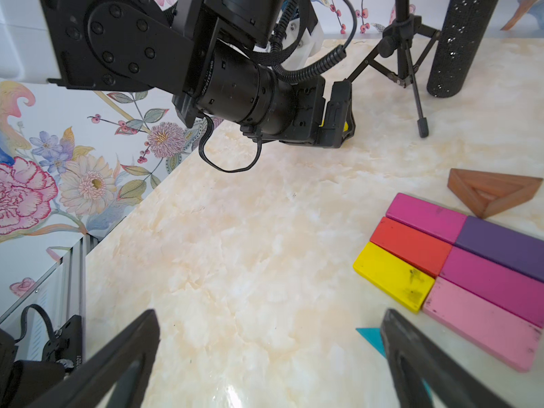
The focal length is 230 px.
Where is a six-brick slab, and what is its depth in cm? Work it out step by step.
Location: (463, 261)
Endpoints: (439, 322), (477, 218)
Span in the image = sqrt((477 - 439)^2 + (322 - 218)^2) = 111 px
Real span ≈ 9.1 cm
Distance from the camera = focal length * real span / span in the image = 230 * 9.1 / 111 = 18.9 cm
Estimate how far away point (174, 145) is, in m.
0.583
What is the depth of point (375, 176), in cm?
28.4
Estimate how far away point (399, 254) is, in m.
0.212
